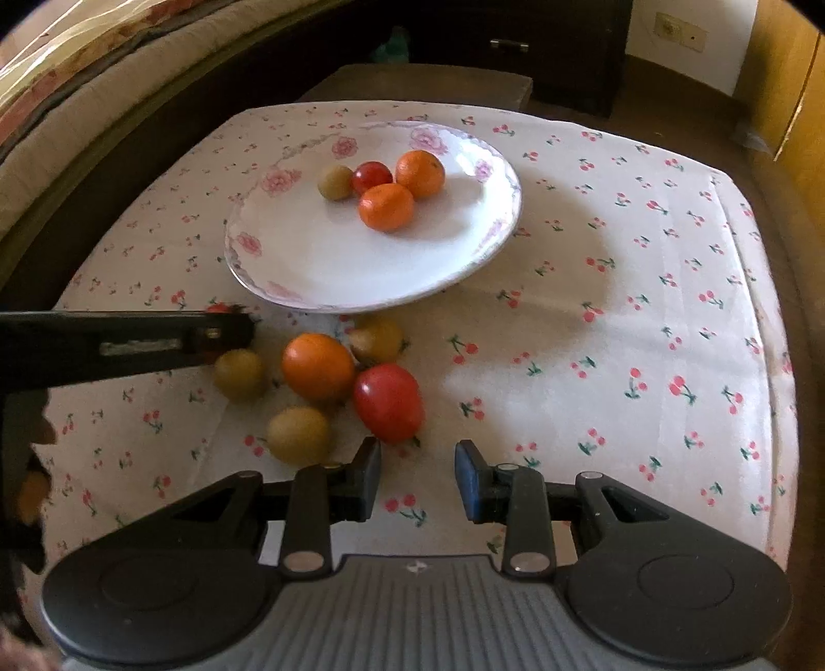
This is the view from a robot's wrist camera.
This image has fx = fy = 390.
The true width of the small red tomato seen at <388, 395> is 1.1 inches.
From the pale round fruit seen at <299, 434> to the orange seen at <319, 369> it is 1.2 inches.
